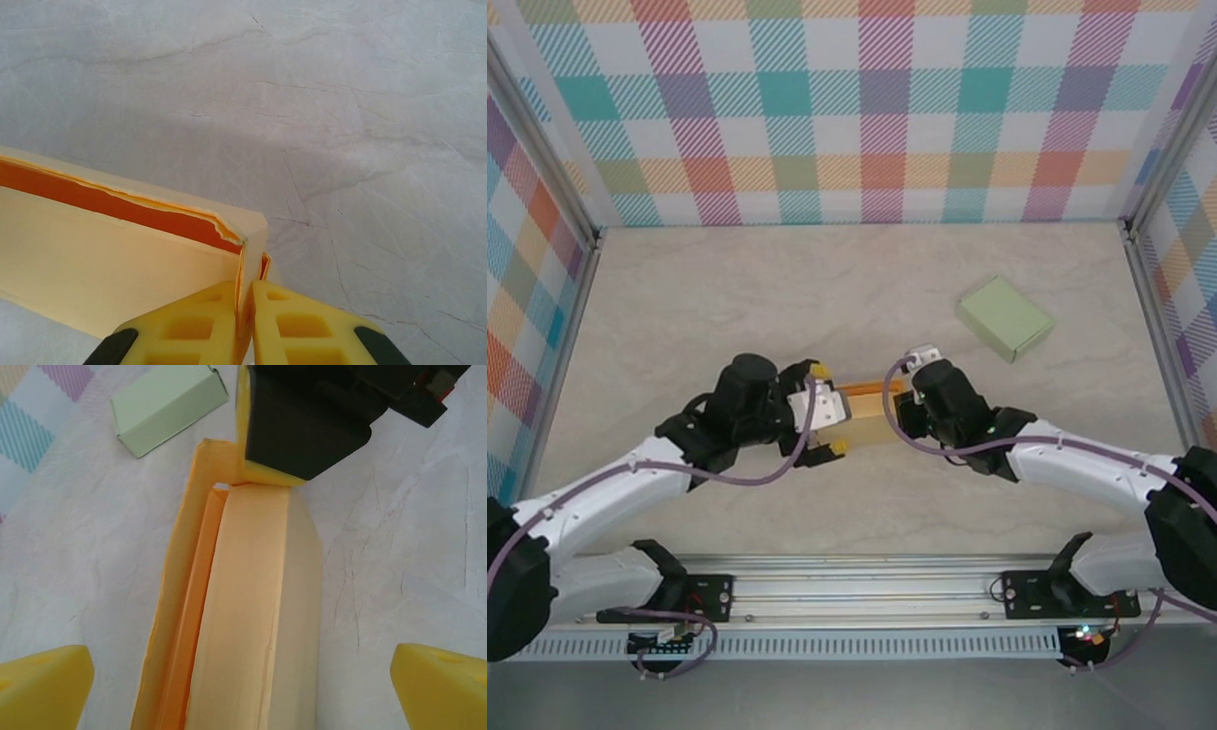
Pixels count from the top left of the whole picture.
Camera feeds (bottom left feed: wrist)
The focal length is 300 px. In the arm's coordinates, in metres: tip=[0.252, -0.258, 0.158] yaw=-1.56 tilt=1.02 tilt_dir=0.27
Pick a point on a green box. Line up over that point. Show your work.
Green box: pixel (168, 407)
Spot straight below the gripper: (283, 677)
Offset right in the image ≈ -0.134 m
Offset up in the image ≈ 0.319 m
Image right, in the arm's axes = (cos(yaw), sin(yaw)) = (cos(-1.56), sin(-1.56)) = (0.011, -1.000)
Image up, in the arm's axes = (-sin(yaw), cos(yaw)) = (1.000, 0.011)
Move = offset right × image right + offset up × image up = -0.134 × (0.011, -1.000) + 0.319 × (1.000, 0.011) = (0.318, 0.138) m
Target = tip + move = (0.252, -0.258) + (0.318, 0.138) = (0.570, -0.120) m
Length of the move = √(0.318² + 0.138²) = 0.347 m
Lined up before the move (within 0.02 m)? 0.347 ≥ 0.02, so no
